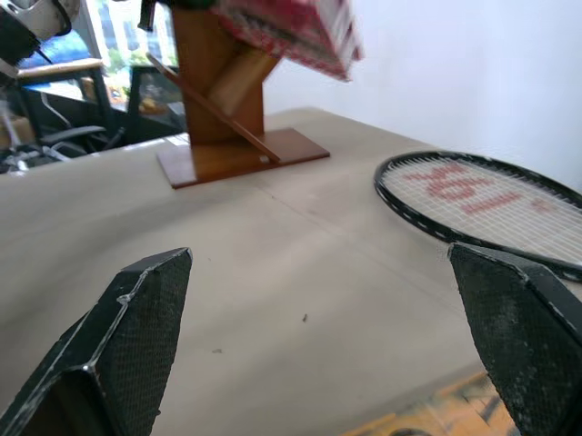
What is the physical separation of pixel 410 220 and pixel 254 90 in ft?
1.073

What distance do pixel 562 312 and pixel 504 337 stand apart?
1.7 cm

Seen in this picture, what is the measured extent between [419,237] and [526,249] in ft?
0.392

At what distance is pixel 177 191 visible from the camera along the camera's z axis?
0.573 metres

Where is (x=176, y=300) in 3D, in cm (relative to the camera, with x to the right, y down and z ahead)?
(-2.8, 2.1, 9.1)

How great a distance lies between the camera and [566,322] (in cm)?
6.0

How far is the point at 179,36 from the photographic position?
0.621 metres

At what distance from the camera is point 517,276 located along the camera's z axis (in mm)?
72

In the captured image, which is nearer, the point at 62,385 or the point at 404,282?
the point at 62,385

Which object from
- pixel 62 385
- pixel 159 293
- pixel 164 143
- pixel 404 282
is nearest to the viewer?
pixel 62 385

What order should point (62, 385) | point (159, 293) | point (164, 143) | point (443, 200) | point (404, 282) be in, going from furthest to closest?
point (164, 143)
point (443, 200)
point (404, 282)
point (159, 293)
point (62, 385)

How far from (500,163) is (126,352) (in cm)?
68.6

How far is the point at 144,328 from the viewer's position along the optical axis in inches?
2.83

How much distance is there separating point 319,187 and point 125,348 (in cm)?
51.9

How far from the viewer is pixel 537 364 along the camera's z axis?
66 millimetres

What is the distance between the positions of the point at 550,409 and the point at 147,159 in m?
0.713

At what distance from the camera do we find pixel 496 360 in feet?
0.259

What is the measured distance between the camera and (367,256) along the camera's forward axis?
16.63 inches

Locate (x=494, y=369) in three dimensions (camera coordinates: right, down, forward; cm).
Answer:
(4.7, 3.4, 8.0)

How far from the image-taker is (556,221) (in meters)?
0.463

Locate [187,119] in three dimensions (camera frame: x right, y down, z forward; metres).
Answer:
(-0.194, -0.195, 0.701)

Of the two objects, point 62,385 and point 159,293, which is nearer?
point 62,385

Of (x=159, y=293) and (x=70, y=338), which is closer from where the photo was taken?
(x=70, y=338)
